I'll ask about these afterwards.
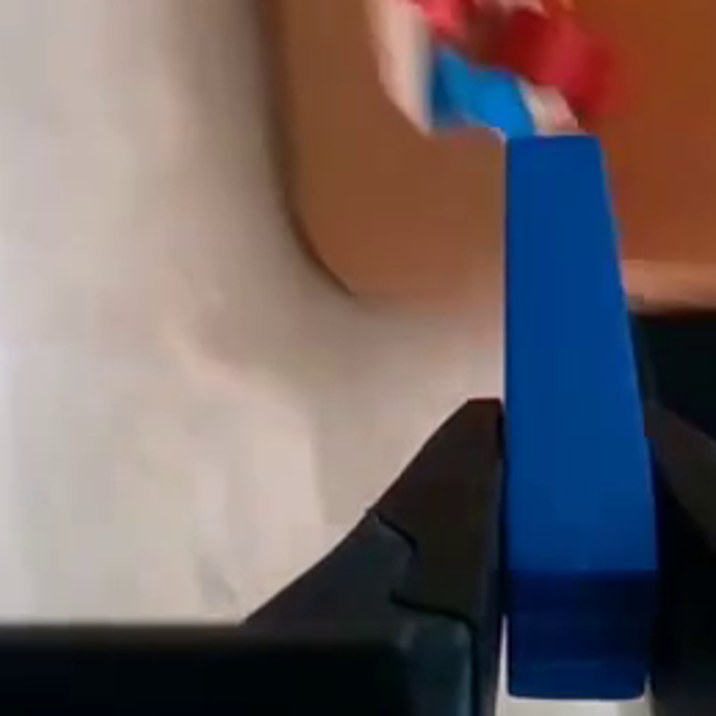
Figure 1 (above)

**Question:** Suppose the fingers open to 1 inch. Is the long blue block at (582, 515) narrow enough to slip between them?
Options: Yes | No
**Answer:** Yes

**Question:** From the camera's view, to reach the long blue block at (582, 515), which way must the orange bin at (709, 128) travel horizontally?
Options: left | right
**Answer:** left

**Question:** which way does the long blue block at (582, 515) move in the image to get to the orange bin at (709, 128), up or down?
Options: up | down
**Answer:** up

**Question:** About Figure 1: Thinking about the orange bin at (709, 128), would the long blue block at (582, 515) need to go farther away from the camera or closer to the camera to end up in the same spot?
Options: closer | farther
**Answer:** farther

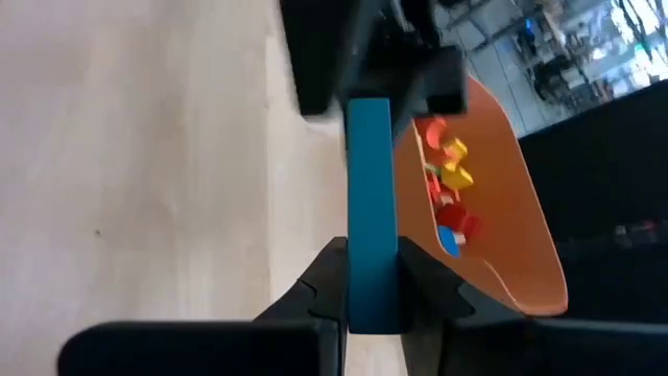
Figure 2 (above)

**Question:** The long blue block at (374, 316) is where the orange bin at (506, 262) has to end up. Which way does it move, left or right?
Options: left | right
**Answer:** left

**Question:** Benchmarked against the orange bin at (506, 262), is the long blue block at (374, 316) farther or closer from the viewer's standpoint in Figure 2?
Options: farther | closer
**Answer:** closer

